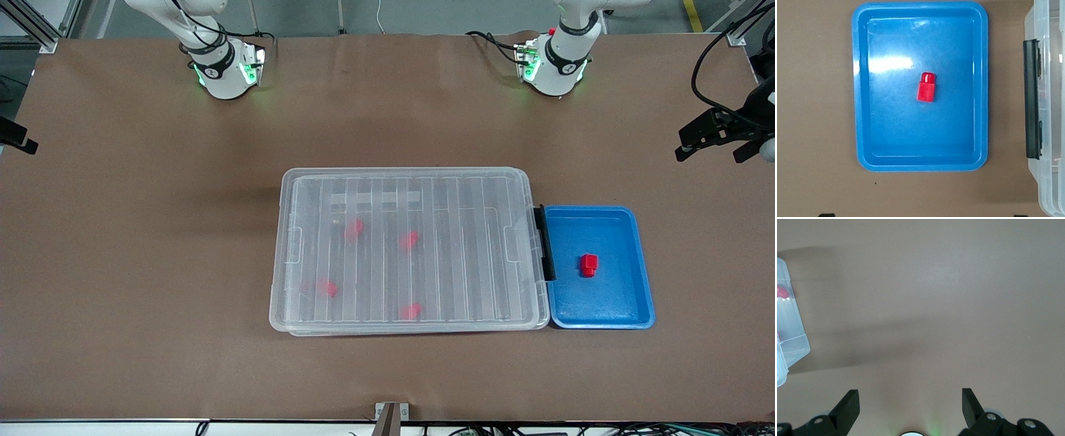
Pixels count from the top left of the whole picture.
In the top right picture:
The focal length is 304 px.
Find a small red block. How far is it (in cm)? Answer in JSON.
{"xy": [928, 87], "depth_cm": 59.0}
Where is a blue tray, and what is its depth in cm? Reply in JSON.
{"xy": [878, 131], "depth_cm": 63.1}
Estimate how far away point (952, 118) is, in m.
0.629
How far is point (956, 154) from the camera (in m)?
0.637
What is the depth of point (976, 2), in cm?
57.8
